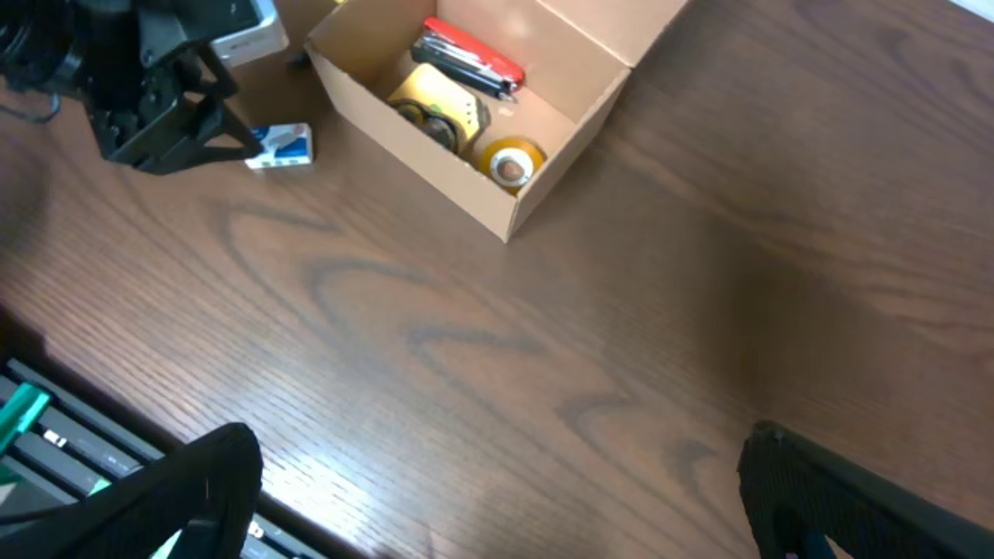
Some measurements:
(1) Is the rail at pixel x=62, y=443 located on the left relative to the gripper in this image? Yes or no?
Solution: yes
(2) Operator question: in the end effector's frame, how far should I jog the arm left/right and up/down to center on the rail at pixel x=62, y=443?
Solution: It's 30.7 cm left and 18.4 cm down in the gripper's frame.
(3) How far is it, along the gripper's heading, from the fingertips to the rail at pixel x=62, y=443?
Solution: About 20.0 cm along the axis.
